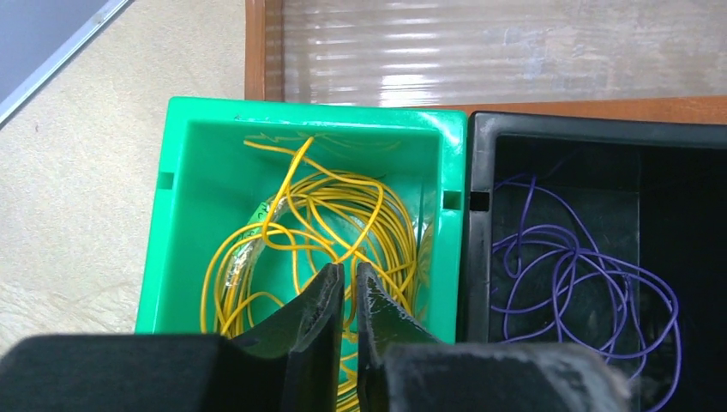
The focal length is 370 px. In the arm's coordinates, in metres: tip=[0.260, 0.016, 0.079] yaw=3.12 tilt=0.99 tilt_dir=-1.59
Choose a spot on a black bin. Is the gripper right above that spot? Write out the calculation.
Black bin: pixel (637, 172)
Going straight down, the gripper lands at: (355, 270)
Error right in the picture ≈ 0.130 m
Error up in the picture ≈ 0.045 m
Picture right, in the arm's axes = (cos(yaw), sin(yaw)) = (cos(3.12), sin(3.12)) = (-1.000, 0.022)
Picture up, in the arm's axes = (-sin(yaw), cos(yaw)) = (-0.022, -1.000)
Move = error right × picture right + error up × picture up = 0.130 × (-1.000, 0.022) + 0.045 × (-0.022, -1.000) = (-0.131, -0.042) m
New position = tip + move = (0.260, 0.016) + (-0.131, -0.042) = (0.129, -0.026) m
Length of the move = √((-0.131)² + (-0.042)²) = 0.138 m
Lined up (within 0.02 m)? 0.138 ≥ 0.02, so no
